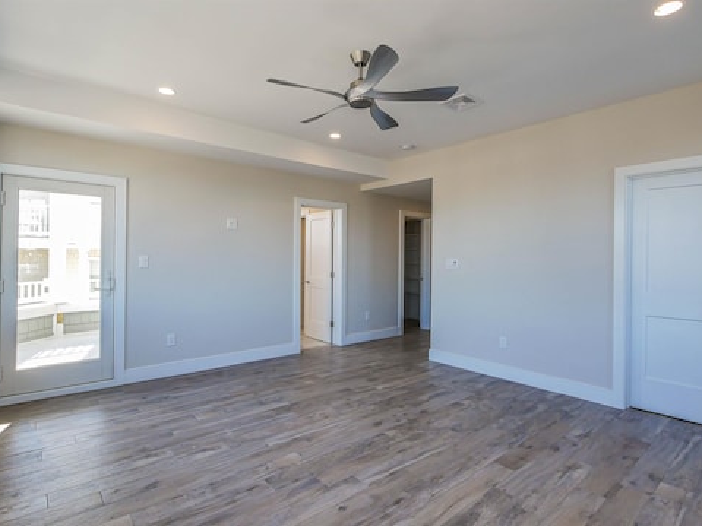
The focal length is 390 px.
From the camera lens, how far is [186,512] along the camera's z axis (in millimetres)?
2028

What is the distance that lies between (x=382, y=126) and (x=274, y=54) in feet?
3.02

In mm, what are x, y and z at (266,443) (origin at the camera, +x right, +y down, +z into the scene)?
(-604, 1298, 2797)

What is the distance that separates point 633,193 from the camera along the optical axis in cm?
352

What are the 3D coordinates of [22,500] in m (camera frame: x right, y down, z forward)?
(-1.78, 1.29, 2.10)

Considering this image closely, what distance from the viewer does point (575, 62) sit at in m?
2.77

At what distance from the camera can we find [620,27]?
2354 mm

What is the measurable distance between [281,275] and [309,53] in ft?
10.2

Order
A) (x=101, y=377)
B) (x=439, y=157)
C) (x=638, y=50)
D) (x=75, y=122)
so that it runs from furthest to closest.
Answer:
1. (x=439, y=157)
2. (x=101, y=377)
3. (x=75, y=122)
4. (x=638, y=50)

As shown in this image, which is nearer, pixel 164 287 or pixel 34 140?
pixel 34 140

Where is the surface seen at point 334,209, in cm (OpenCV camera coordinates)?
(-26, -82, 595)

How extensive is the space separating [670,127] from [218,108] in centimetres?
393

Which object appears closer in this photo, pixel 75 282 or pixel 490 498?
pixel 490 498

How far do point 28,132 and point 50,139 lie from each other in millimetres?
161

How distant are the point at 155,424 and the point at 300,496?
60.8 inches

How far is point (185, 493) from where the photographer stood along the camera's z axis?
220cm

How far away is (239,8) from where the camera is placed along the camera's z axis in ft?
7.24

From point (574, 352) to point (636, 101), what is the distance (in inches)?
92.2

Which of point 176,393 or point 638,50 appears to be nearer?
point 638,50

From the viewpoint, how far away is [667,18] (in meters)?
2.27

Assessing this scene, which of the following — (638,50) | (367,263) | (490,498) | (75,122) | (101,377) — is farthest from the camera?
(367,263)

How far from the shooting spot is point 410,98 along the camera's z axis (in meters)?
2.53

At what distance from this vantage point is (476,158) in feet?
15.2
